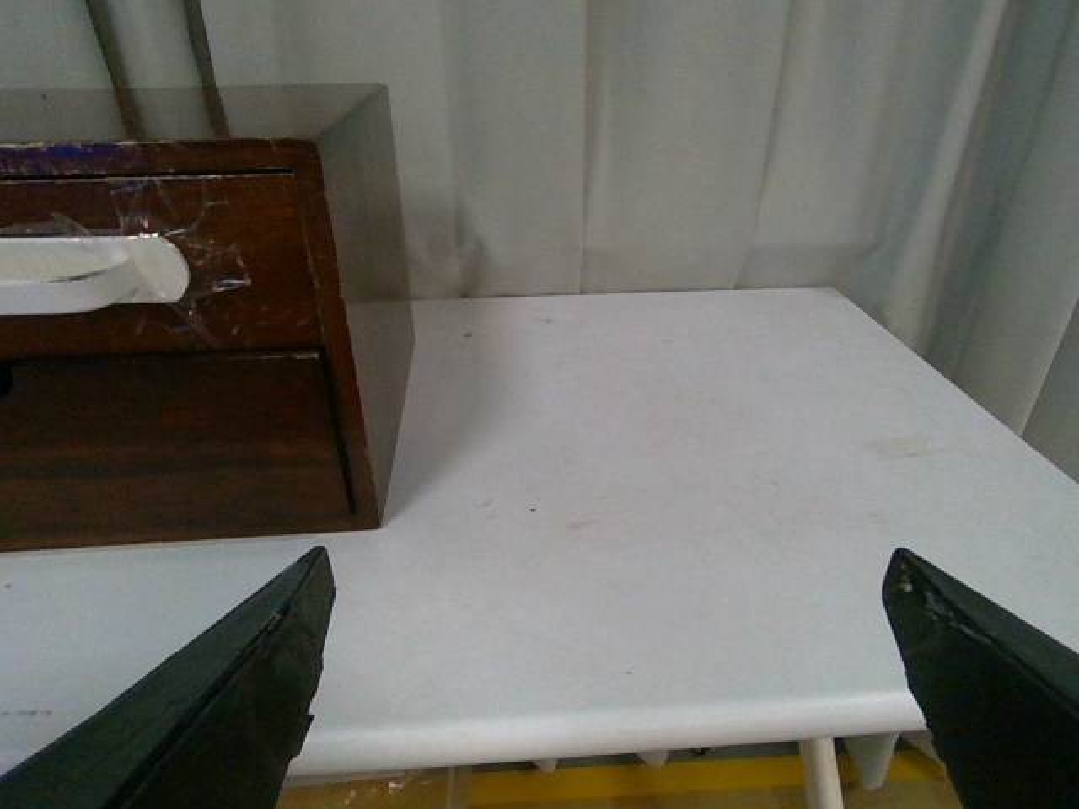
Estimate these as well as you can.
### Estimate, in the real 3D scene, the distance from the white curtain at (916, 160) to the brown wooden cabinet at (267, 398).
60.8 centimeters

